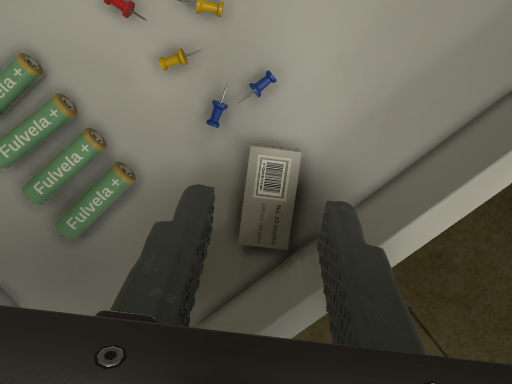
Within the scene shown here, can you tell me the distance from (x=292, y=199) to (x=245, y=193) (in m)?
0.03

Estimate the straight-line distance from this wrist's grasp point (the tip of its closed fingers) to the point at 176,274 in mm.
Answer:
60

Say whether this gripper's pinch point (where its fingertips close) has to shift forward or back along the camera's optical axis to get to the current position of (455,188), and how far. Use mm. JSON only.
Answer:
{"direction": "forward", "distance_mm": 24}

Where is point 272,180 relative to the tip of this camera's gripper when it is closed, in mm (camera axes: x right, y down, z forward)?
(4, -15, 68)

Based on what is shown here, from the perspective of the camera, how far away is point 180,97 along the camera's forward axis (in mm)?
236

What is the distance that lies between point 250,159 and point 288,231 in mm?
44

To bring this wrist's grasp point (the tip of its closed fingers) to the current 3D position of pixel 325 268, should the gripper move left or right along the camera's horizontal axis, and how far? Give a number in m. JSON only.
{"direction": "right", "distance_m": 0.019}

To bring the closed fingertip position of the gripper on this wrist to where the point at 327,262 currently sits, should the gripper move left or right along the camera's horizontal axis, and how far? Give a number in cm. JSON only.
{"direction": "right", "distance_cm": 1.8}

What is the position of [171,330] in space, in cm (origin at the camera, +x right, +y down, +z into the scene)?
(-1.4, 2.3, 7.4)

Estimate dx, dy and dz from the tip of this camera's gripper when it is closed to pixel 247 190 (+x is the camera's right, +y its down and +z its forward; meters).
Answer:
(-0.009, -0.010, 0.070)

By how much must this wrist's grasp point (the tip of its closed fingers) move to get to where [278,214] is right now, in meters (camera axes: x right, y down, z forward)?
(0.008, 0.003, 0.073)

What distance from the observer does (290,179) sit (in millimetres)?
232

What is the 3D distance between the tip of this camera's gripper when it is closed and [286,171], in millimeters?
71

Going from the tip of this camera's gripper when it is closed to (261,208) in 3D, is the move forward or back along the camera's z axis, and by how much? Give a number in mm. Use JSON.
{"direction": "forward", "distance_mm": 72}

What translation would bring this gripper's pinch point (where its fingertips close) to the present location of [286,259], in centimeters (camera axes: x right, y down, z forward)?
(1.3, 2.9, 9.1)

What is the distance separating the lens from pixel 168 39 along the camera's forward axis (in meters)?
0.23

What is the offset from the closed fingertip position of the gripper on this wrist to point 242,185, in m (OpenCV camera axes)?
(-0.012, -0.013, 0.083)

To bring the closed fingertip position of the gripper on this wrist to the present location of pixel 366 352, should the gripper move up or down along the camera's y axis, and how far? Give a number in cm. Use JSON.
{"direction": "down", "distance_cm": 1.8}

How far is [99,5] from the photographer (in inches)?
8.92

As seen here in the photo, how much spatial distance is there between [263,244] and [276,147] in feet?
0.17
